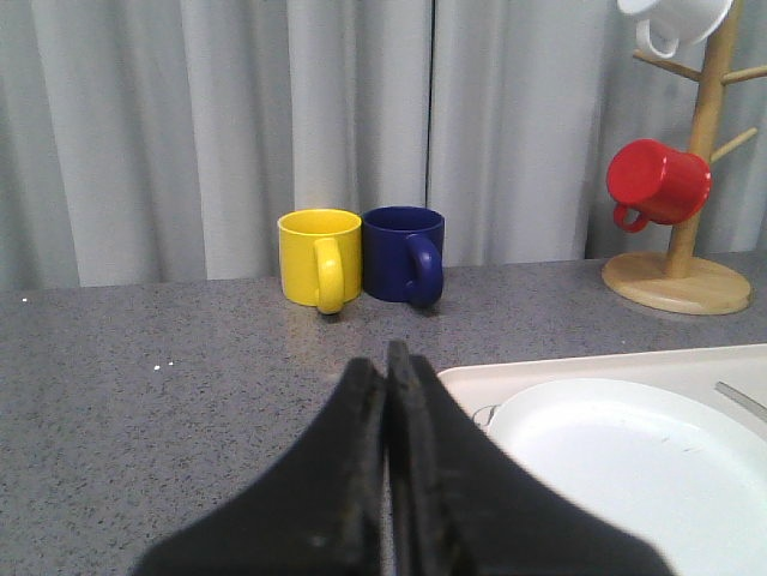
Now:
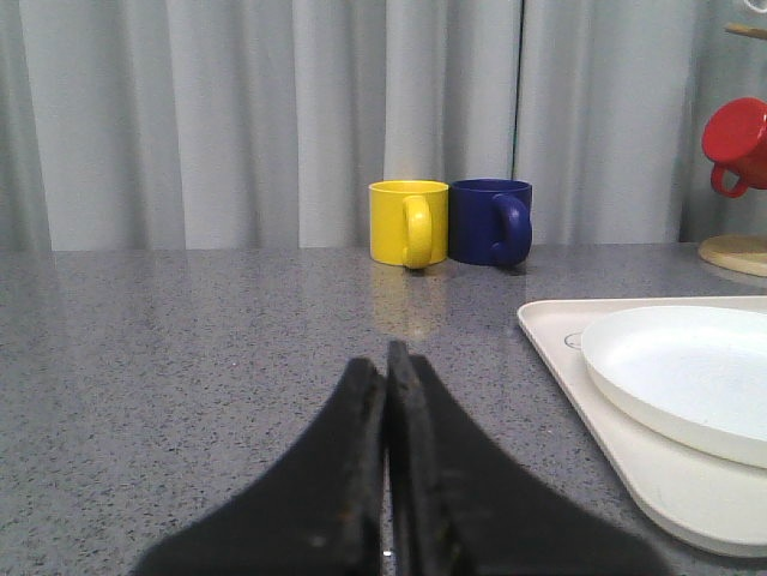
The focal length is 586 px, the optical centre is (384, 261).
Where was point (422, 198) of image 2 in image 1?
[333, 241]
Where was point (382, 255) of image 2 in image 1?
[294, 295]
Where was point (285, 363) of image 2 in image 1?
[188, 476]
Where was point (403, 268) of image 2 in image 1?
[316, 310]
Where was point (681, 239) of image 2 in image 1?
[587, 256]
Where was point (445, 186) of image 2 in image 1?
[357, 221]
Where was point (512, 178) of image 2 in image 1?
[426, 202]
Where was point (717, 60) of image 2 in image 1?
[624, 80]
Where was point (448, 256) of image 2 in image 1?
[363, 290]
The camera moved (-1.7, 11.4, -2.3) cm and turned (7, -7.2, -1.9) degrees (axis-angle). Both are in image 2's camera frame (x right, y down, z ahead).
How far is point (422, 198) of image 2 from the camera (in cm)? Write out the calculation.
Same point in image 1: (333, 241)
Lens distortion: small
Corrected for the turn = (333, 241) rotated by (-7, 7.2, 1.9) degrees = (406, 312)
Shift in y = 312 - 198 = 114 px
Pixels from centre = 312 - 261 = 51 px
Depth = (focal length * move down - pixels from centre * move ahead) / shift = (586 * 11.4 - 51 * (-2.3)) / 114 = (6680.4 - (-117.3)) / 114 = 6797.7 / 114 = 59.6 cm
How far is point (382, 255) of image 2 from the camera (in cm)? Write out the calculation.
Same point in image 1: (294, 295)
Lens distortion: small
Corrected for the turn = (294, 295) rotated by (-7, 7.2, 1.9) degrees = (365, 365)
Shift in y = 365 - 255 = 110 px
Pixels from centre = 365 - 261 = 104 px
Depth = (focal length * move down - pixels from centre * move ahead) / shift = (586 * 11.4 - 104 * (-2.3)) / 110 = (6680.4 - (-239.2)) / 110 = 6919.6 / 110 = 62.9 cm
